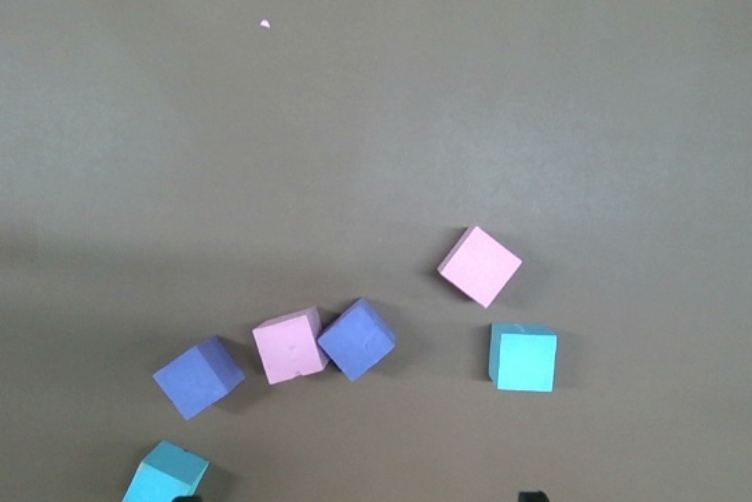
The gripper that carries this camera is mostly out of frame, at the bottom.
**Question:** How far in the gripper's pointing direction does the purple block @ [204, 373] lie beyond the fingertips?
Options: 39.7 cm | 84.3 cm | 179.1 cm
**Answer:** 39.7 cm

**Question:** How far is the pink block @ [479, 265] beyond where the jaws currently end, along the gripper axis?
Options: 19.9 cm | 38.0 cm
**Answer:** 38.0 cm

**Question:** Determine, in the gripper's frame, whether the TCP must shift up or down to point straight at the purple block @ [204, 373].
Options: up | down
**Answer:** down

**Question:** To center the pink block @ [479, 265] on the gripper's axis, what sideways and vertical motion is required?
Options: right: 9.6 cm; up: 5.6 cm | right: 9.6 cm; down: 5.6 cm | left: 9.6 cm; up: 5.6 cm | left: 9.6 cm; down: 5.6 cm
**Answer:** right: 9.6 cm; up: 5.6 cm

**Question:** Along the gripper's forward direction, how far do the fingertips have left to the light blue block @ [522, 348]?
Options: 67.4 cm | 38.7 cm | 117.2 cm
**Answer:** 38.7 cm

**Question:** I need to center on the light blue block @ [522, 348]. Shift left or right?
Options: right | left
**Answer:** right

